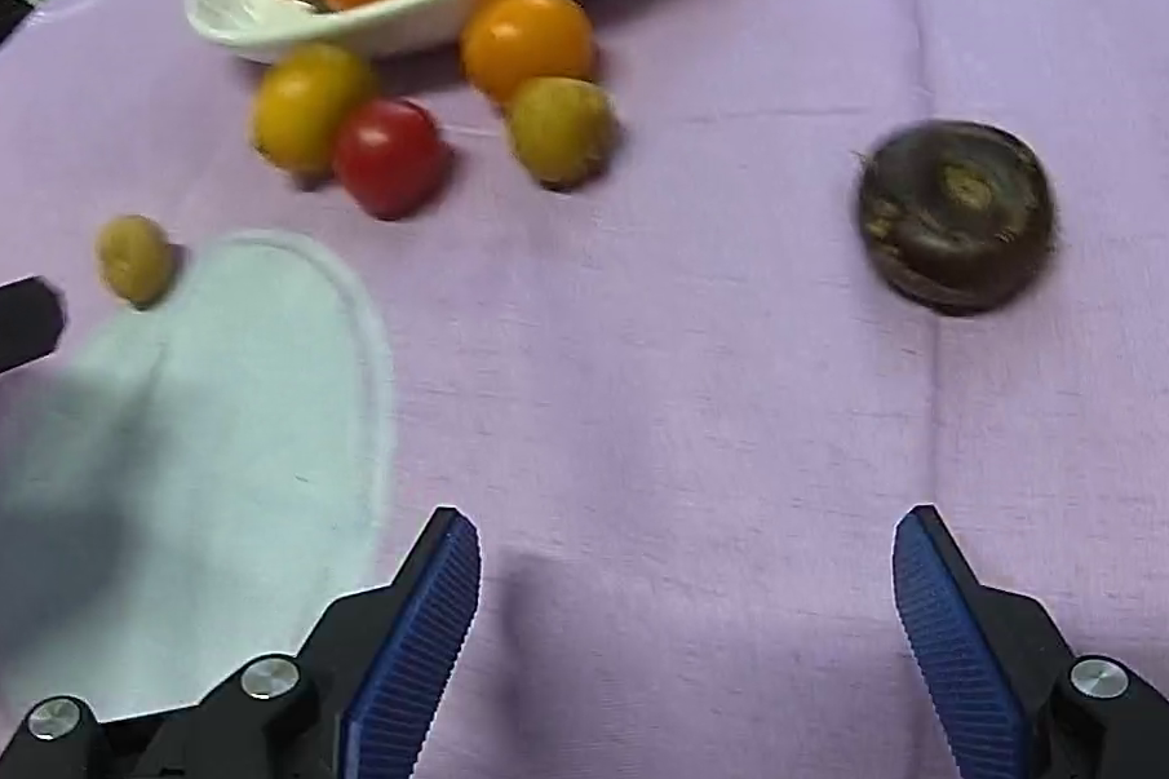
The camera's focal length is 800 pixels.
The physical width of the small yellow fruit at pixel (558, 123) comes out to 2.7 centimetres.
Of the dark wrinkled fruit at pixel (953, 199) and the small yellow fruit at pixel (558, 123), the one nearer the lens is the dark wrinkled fruit.
The segment joining the dark wrinkled fruit at pixel (953, 199) and the small yellow fruit at pixel (558, 123) has a length of 9.6 centimetres.
The depth of the red tomato at pixel (394, 158) is 19.7 centimetres.
